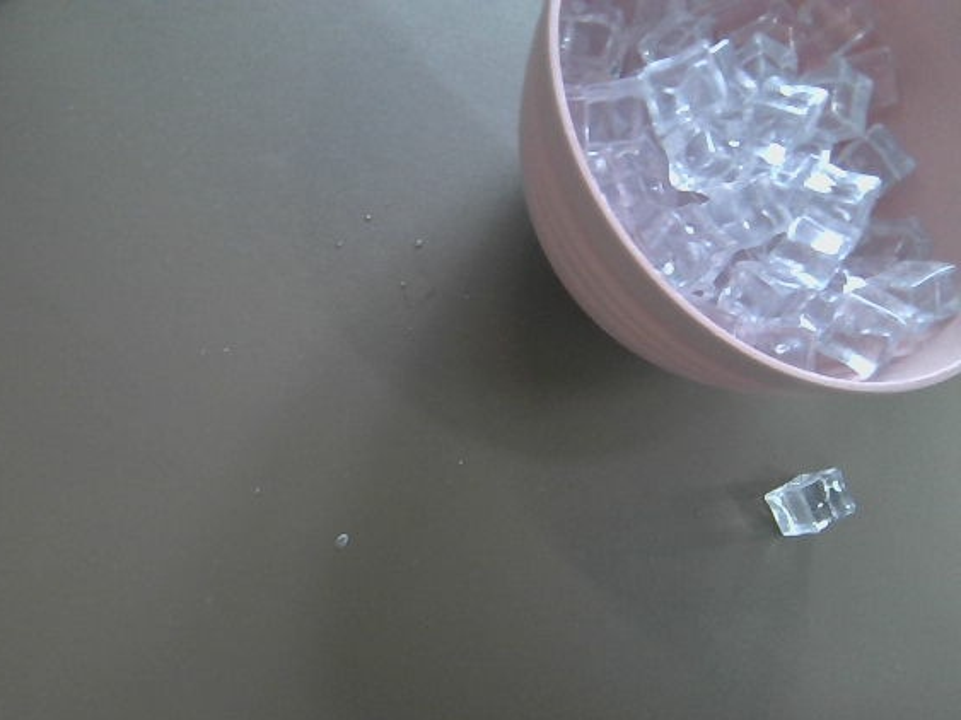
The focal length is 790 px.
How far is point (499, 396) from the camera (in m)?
0.321
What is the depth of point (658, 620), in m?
0.326
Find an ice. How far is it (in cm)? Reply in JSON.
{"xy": [811, 502], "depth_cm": 35.5}
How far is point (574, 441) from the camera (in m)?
0.327
